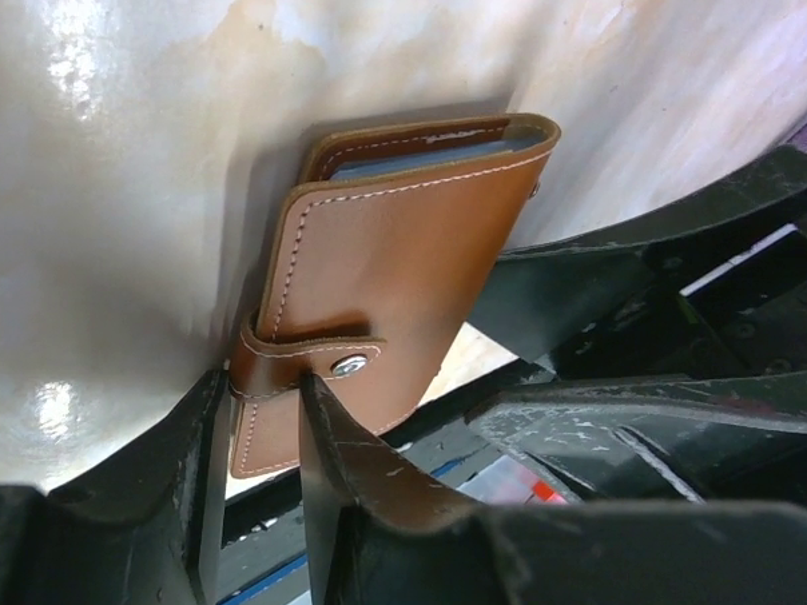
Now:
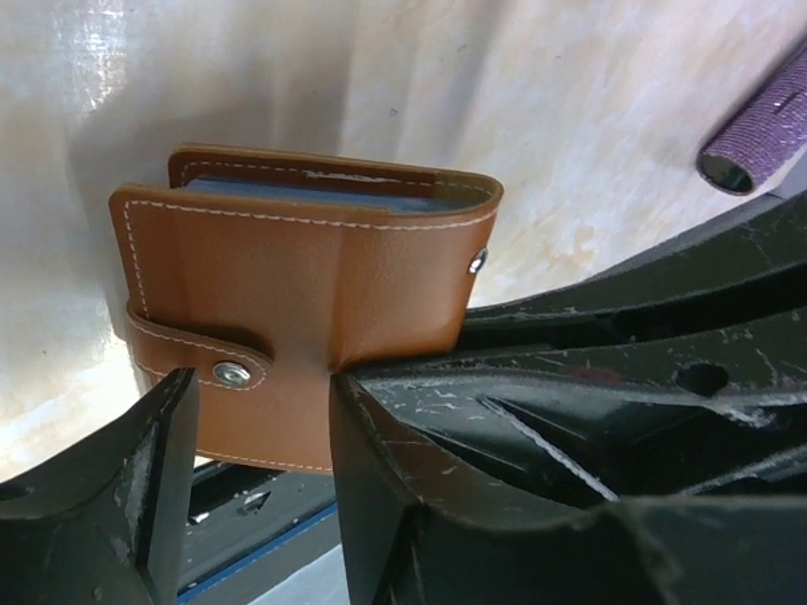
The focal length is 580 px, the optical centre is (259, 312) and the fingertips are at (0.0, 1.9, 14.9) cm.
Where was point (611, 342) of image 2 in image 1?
[747, 374]
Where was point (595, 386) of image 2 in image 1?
[749, 416]
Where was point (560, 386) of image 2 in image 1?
[712, 416]
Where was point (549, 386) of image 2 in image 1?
[700, 416]
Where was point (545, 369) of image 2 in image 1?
[694, 399]
